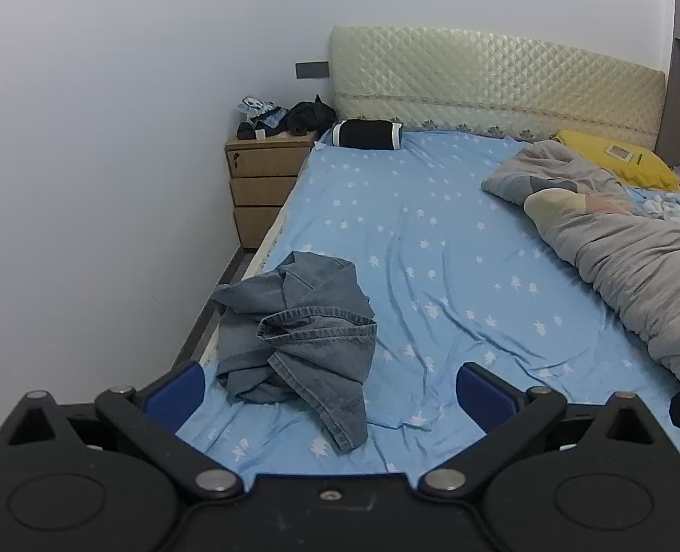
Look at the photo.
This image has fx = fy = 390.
Seen from the camera, which is farther off, the crumpled blue-grey denim garment located at (300, 328) or the wooden nightstand located at (264, 183)? Answer in a sentence.
=> The wooden nightstand lies farther out.
At what distance from the camera does the light blue star-print sheet located at (431, 250) appear? Answer in m. Tell me briefly.
=> Somewhere near 0.96 m.
Depth of the surface at (279, 186) from the viewer? Answer in m. Tell me briefly.
=> 1.66 m, roughly.
am i right that the surface at (491, 94) is further from camera than the surface at (581, 173)
(yes/no)
=> yes
Measure how far the wooden nightstand located at (264, 183) and the crumpled blue-grey denim garment located at (300, 328) are from each other. Answer in m. Tell me briefly.
=> Roughly 1.18 m in a straight line.
what depth is the surface at (510, 41) at
Answer in m. Tell me briefly.
=> About 1.34 m from the camera.
